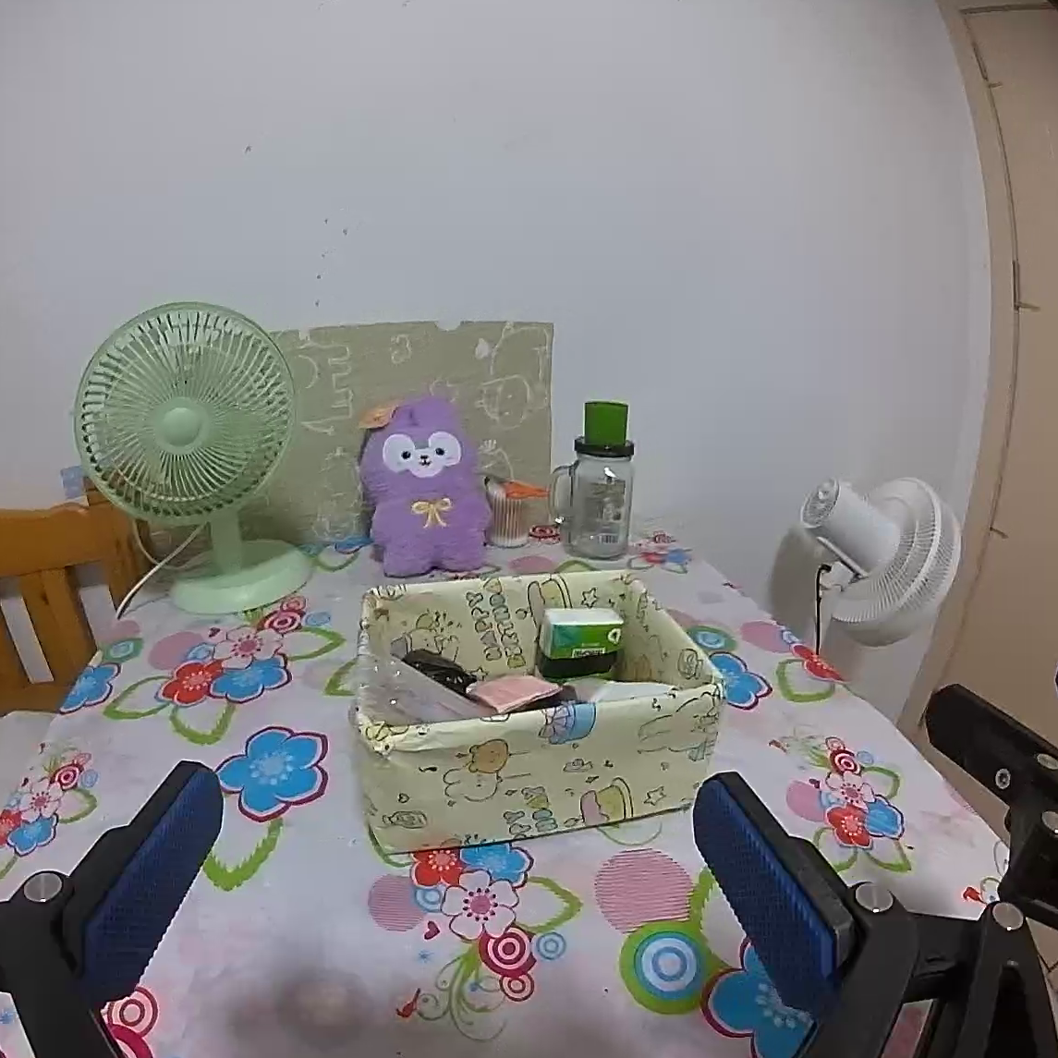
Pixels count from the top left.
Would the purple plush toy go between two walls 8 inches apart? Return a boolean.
True
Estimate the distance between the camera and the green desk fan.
Close to 17.2 inches.
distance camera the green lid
24.1 inches, roughly.
